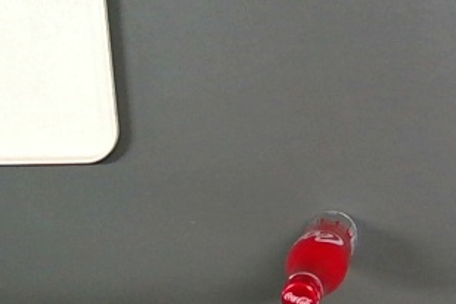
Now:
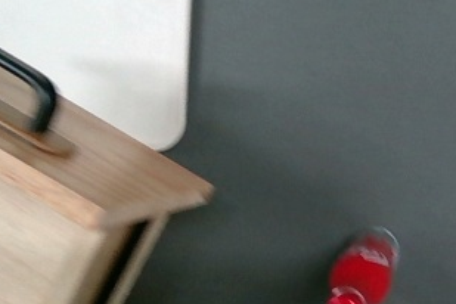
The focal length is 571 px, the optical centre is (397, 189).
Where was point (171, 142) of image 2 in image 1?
[106, 151]
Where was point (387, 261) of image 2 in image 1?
[342, 240]
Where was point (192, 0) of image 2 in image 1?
[107, 1]
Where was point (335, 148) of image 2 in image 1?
[277, 135]
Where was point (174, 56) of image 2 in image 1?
[97, 61]
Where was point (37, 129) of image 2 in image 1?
moved
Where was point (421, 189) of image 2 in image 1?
[370, 166]
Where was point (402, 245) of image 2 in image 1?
[358, 225]
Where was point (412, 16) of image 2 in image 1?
out of view
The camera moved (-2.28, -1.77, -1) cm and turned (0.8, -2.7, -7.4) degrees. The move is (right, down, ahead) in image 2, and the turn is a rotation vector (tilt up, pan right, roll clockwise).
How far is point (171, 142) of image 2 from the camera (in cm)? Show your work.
In image 1: (106, 151)
Lens distortion: small
Corrected for the turn = (106, 151) rotated by (-0.8, 2.7, 7.4) degrees = (146, 125)
Parallax in x = 146 - 171 = -25 px
Pixels from centre = 146 - 397 = -251 px
Depth = (focal length * move right - pixels from centre * move ahead) / parallax = (571 * (-2.28) - (-251) * (-1)) / (-25) = (-1301.88 - 251) / (-25) = -1552.88 / (-25) = 62.1 cm
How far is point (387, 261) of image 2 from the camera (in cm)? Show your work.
In image 1: (342, 240)
Lens distortion: small
Corrected for the turn = (342, 240) rotated by (-0.8, 2.7, 7.4) degrees = (362, 242)
Parallax in x = 362 - 387 = -25 px
Pixels from centre = 362 - 397 = -35 px
Depth = (focal length * move right - pixels from centre * move ahead) / parallax = (571 * (-2.28) - (-35) * (-1)) / (-25) = (-1301.88 - 35) / (-25) = -1336.88 / (-25) = 53.5 cm
